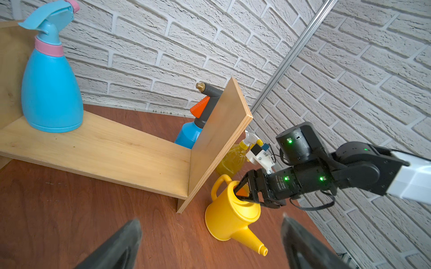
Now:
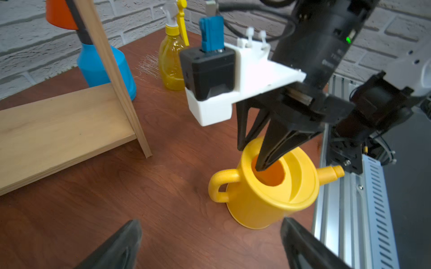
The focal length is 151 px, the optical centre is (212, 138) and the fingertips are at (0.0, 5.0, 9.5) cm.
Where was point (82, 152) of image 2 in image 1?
[155, 188]
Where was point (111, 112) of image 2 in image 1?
[181, 171]
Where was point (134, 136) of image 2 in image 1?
[185, 198]
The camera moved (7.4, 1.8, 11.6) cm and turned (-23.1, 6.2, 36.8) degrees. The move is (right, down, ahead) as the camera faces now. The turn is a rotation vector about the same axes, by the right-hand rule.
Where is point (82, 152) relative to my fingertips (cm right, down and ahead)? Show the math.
Match in image 1: (155, 188)
Lens distortion: small
With the camera's turn undone = (155, 188) rotated by (23.1, -6.2, -36.8) degrees = (164, 157)
Parallax in x = 164 - 82 = 82 px
Pixels from centre = 164 - 212 = -48 px
Depth = (focal length · move right - pixels from centre · move ahead) / parallax = (151 · 7.4 - (-48) · 11.6) / 82 = (1117.4 - (-556.8)) / 82 = 1674.2 / 82 = 20.4 cm
Right of the camera ≈ -17.4 cm
Down from the camera ≈ 1.8 cm
From the fingertips = (right, down, depth) - fingertips = (-17.4, 1.8, 20.4) - (0.0, 5.0, 9.5) = (-17.4, -3.2, 10.9) cm
Would the fingertips close on that exact spot? no
